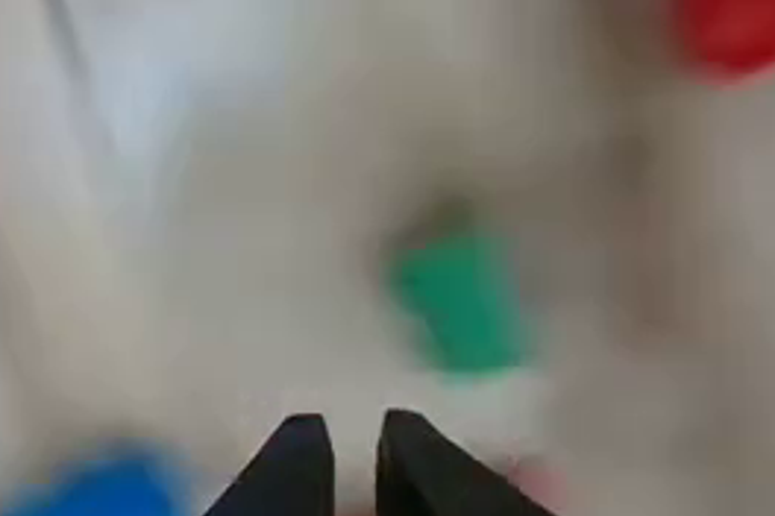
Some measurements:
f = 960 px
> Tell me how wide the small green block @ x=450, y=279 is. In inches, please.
The small green block @ x=450, y=279 measures 0.9 inches across.
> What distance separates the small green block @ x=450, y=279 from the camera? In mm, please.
Measured from the camera, the small green block @ x=450, y=279 is 208 millimetres away.
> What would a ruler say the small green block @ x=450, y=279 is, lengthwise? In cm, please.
At its longest, the small green block @ x=450, y=279 measures roughly 3.2 centimetres.
